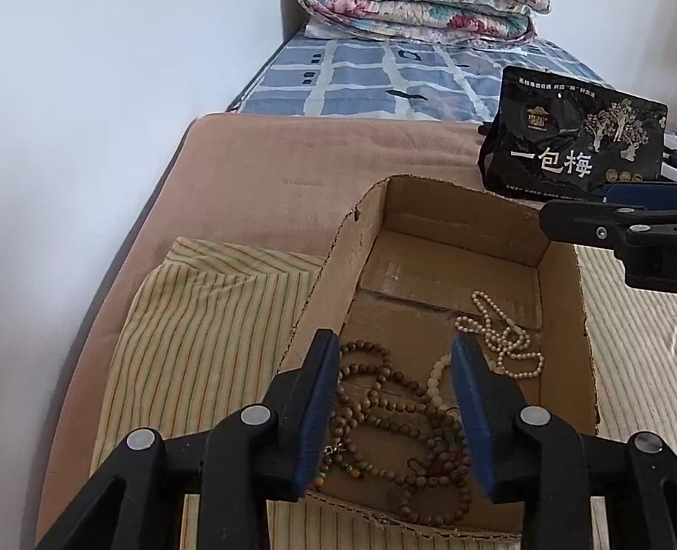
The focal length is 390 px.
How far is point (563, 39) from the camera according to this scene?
4.122ft

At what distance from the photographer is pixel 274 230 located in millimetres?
373

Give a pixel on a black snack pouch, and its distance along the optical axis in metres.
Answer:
(573,141), 0.370 metres

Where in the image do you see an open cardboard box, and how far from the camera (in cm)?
(565, 300), 25.5 cm

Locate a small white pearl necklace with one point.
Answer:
(501,334)

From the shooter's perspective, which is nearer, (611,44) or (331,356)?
(331,356)

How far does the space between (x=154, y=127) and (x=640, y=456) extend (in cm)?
49.8

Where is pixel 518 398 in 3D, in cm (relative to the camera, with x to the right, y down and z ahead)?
(4.1, 3.0, 8.1)

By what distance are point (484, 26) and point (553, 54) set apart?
37.5 centimetres

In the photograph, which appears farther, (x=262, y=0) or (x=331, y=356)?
(x=262, y=0)

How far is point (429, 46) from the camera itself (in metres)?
0.94

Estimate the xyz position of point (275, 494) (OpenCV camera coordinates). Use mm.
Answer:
(-14, 45, 71)

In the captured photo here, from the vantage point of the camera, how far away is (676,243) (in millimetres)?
85

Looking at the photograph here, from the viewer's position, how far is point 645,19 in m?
1.07

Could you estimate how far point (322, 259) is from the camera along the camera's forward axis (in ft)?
1.12

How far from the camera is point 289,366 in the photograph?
0.21m

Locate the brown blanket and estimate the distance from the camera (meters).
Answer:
[278,160], 0.460 meters

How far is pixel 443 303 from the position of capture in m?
0.30

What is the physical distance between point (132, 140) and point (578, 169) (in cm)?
50.9

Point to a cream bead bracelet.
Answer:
[437,372]

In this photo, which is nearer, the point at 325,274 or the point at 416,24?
the point at 325,274

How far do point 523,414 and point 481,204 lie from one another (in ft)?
0.89
